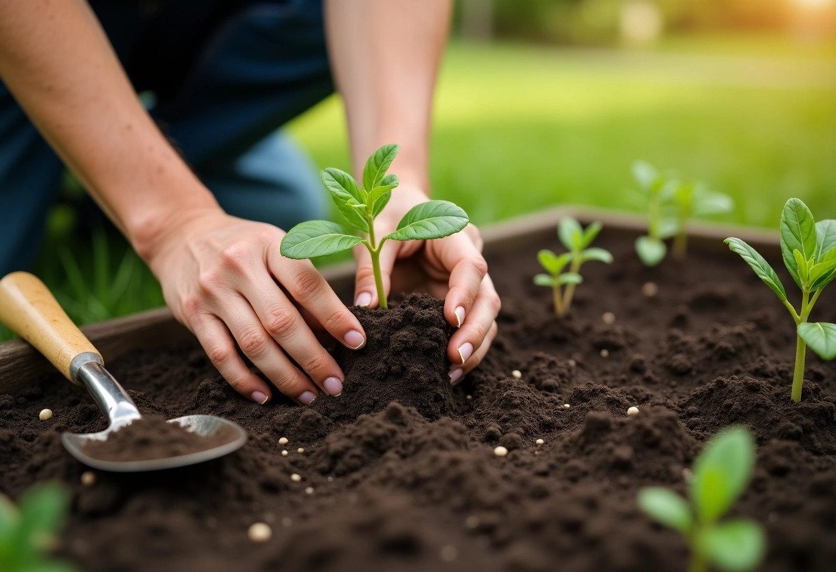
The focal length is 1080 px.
Query: how wide the small seedling sprout at pixel x=366, y=215 is?
Result: 0.120 meters
Query: What's the depth of the small seedling sprout at pixel x=366, y=215 in this frame?
Result: 0.744 meters
